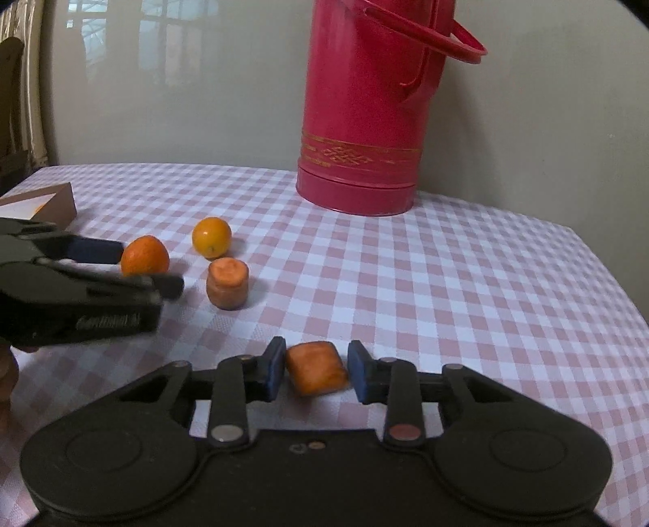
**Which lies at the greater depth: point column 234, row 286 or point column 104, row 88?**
point column 104, row 88

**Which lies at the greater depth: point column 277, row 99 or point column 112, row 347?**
point column 277, row 99

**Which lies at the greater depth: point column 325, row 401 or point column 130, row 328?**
point column 325, row 401

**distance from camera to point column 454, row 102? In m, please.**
0.358 meters

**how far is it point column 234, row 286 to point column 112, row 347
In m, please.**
0.092 meters

